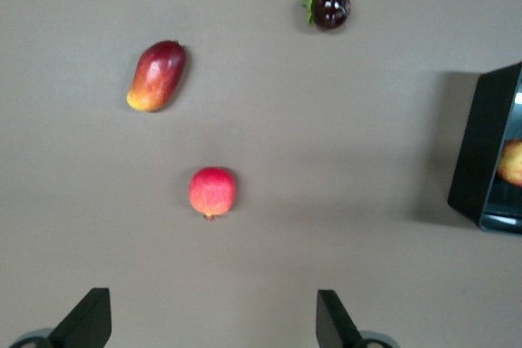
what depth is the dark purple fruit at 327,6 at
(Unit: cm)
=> 50.0 centimeters
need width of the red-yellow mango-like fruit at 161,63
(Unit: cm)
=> 6.4 centimeters
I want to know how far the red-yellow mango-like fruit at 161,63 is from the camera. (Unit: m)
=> 0.523 meters
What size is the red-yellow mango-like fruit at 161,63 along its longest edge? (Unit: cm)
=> 11.4 centimeters
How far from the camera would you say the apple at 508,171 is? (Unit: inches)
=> 20.5 inches
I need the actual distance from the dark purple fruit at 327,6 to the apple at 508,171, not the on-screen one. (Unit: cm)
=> 36.5 centimeters
